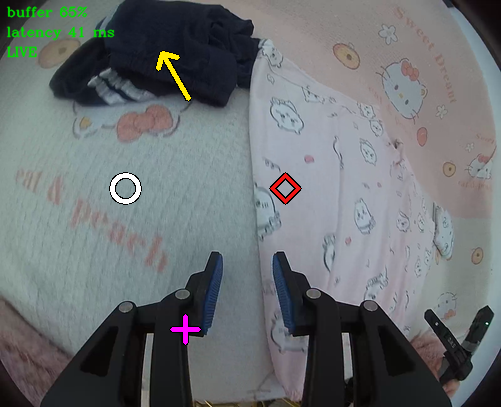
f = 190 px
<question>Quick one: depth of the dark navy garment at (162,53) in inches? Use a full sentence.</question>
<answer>The distance between the lens and the dark navy garment at (162,53) is 4.7 inches.</answer>
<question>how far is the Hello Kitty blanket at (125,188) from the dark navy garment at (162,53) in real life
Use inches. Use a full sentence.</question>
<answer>The distance of the dark navy garment at (162,53) from the Hello Kitty blanket at (125,188) is about 4.9 inches.</answer>
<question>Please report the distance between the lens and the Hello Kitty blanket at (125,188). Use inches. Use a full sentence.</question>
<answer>Judging by eye, the Hello Kitty blanket at (125,188) is 4.9 inches from the camera.</answer>
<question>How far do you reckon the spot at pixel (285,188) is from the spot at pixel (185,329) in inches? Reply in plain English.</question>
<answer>Straight-line distance, the spot at pixel (285,188) to the spot at pixel (185,329): 5.6 inches.</answer>
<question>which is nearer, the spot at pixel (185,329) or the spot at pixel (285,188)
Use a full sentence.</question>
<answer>Of the spot at pixel (185,329) and the spot at pixel (285,188), the camera is closer to the spot at pixel (185,329).</answer>
